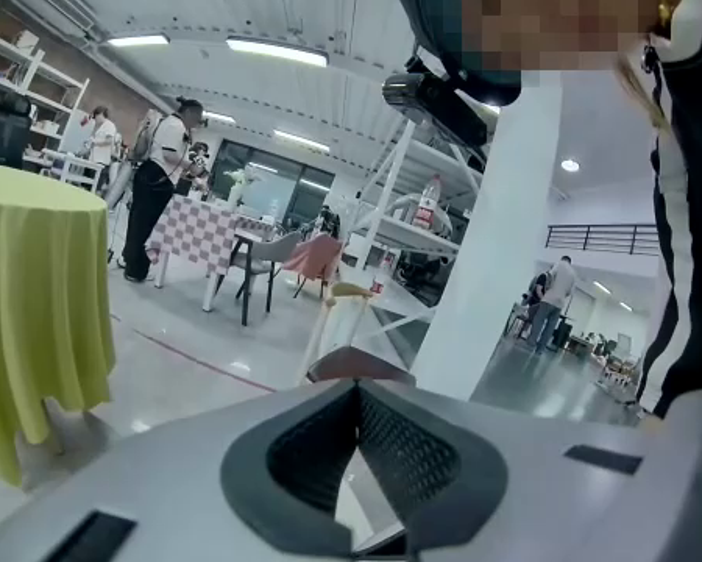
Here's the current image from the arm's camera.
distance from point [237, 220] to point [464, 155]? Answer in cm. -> Around 151 cm.
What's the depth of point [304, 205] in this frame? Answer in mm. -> Around 4758 mm.
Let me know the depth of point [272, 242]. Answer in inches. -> Around 63 in.
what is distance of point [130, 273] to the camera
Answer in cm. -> Around 147 cm.
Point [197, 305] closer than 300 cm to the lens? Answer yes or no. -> Yes.
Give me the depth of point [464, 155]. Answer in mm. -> Around 1128 mm.
